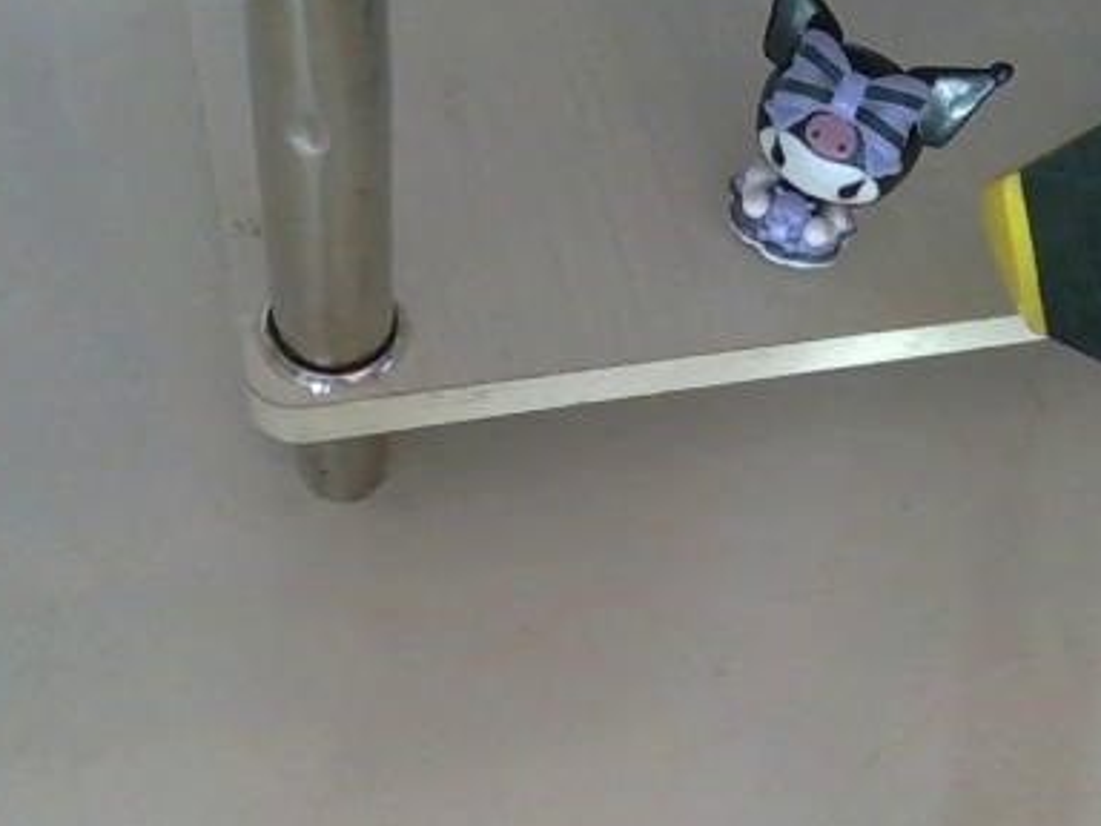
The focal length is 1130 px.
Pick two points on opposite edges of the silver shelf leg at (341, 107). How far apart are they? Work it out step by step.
Real span ≈ 2.0 cm
Opposite edges: (256, 113), (388, 104)
Span in the image = √((388 − 256)² + (113 − 104)²) = 132 px
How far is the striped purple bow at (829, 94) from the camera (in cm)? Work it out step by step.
Real span ≈ 3.0 cm
Opposite edges: (783, 71), (911, 136)
Span in the image = √((911 − 783)² + (136 − 71)²) = 144 px
Depth = focal length × real span ÷ span in the image = 1130 × 3.0 ÷ 144 = 23.5 cm
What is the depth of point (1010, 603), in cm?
32.7
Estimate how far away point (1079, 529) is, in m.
0.343
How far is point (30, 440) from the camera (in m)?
0.286
